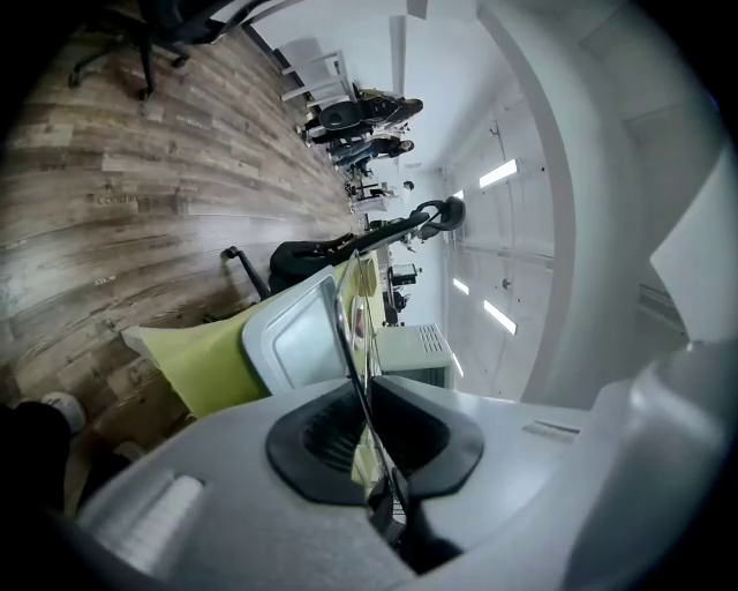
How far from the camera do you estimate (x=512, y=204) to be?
2.536 m

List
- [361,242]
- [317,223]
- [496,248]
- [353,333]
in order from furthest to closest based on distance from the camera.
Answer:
[496,248] → [317,223] → [361,242] → [353,333]

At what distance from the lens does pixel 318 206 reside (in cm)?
215.1

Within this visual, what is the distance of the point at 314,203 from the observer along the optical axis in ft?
6.582

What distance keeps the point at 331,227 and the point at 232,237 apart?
183.0 centimetres

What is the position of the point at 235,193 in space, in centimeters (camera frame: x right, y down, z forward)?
(-83.2, -63.3, 85.9)

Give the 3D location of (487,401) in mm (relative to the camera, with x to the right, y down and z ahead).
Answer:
(53, 48, 61)

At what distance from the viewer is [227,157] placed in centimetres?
74.2

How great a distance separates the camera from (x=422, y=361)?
471 mm

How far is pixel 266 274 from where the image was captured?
1.158 metres

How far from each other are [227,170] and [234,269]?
0.634 meters

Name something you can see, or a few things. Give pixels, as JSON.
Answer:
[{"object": "tray", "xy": [294, 336]}]

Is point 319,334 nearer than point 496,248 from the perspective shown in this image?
Yes

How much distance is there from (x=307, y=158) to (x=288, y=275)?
2.084 meters

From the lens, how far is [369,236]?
55.7 cm

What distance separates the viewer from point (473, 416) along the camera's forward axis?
54mm

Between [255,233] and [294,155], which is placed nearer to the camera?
[255,233]

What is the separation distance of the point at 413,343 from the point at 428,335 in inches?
2.91
